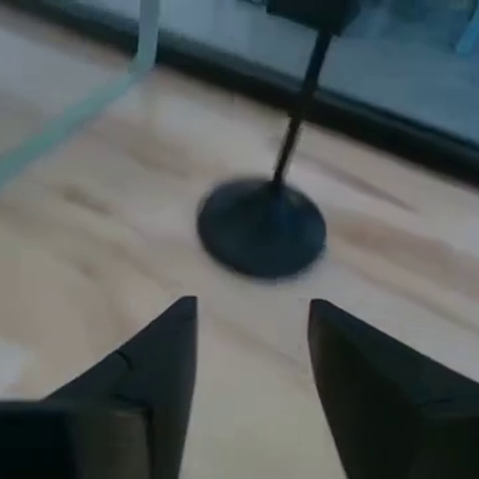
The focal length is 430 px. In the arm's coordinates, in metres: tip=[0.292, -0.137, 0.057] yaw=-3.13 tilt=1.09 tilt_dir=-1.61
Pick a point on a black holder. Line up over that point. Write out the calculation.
Black holder: pixel (268, 218)
Spot straight below the gripper: (222, 419)
Error right in the picture ≈ 0.023 m
Error up in the picture ≈ 0.095 m
Picture right, in the arm's axes = (cos(yaw), sin(yaw)) = (cos(-3.13), sin(-3.13)) = (-1.000, -0.012)
Picture up, in the arm's axes = (-sin(yaw), cos(yaw)) = (0.012, -1.000)
Move = error right * picture right + error up * picture up = 0.023 * (-1.000, -0.012) + 0.095 * (0.012, -1.000) = (-0.022, -0.095) m
Target = tip + move = (0.292, -0.137) + (-0.022, -0.095) = (0.270, -0.232) m
Distance to move = sqrt((-0.022)^2 + (-0.095)^2) = 0.098 m
Lined up before the move (within 0.02 m)? 0.098 >= 0.02, so no
